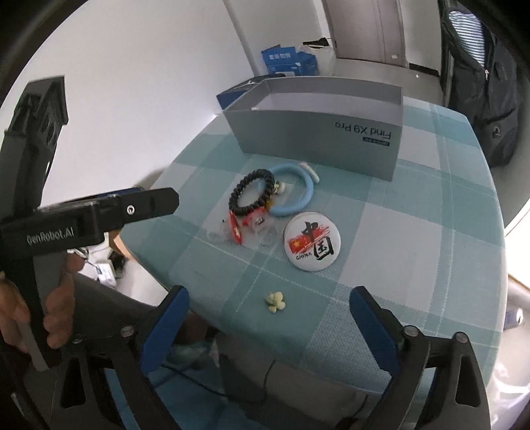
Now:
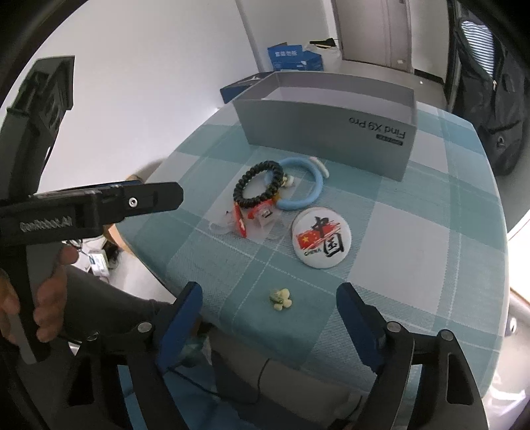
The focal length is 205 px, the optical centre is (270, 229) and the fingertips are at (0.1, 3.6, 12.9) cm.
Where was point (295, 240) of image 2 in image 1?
[287, 245]
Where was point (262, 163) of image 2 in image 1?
[254, 172]
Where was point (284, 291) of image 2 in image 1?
[277, 294]
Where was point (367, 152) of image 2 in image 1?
[355, 154]
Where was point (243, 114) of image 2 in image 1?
[235, 125]
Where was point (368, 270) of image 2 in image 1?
[360, 271]
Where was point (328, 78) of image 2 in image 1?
[316, 82]
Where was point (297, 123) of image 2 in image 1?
[286, 130]
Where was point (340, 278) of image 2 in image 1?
[330, 280]
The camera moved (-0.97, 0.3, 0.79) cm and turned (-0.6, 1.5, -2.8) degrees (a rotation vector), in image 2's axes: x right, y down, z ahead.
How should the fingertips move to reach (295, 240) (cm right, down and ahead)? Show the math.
Match in image 1: (287, 245)
Lens distortion: small
With the camera's turn undone = (287, 245) rotated by (0.6, -1.5, 2.8) degrees = (281, 243)
Disparity in x = 281 - 295 = -14 px
Pixels from centre = 281 - 270 = 11 px
Depth = (focal length · move right - pixels from centre · move ahead) / disparity = (205 · (-0.97) - 11 · 0.79) / (-14) = (-198.85 - 8.69) / (-14) = -207.54 / (-14) = 14.8 cm
Right of the camera = (x - centre x) · depth / focal length = (295 - 270) · 14.8 / 205 = 1.8 cm
Down from the camera = (y - centre y) · depth / focal length = (240 - 229) · 14.8 / 205 = 0.8 cm
From the fingertips = (right, down, depth) - fingertips = (1.8, 0.8, 14.8) - (0.1, 3.6, 12.9) = (1.7, -2.8, 1.9) cm
Would the fingertips close on that exact spot? no
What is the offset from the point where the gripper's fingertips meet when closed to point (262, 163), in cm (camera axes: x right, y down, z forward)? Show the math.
Match in image 1: (254, 172)
Lens distortion: too large to triangulate
Depth ≈ 18.8 cm
Right of the camera ≈ -0.8 cm
Down from the camera ≈ -6.3 cm
From the fingertips = (right, down, depth) - fingertips = (-0.8, -6.3, 18.8) - (0.1, 3.6, 12.9) = (-0.9, -9.9, 5.9) cm
Would the fingertips close on that exact spot? no
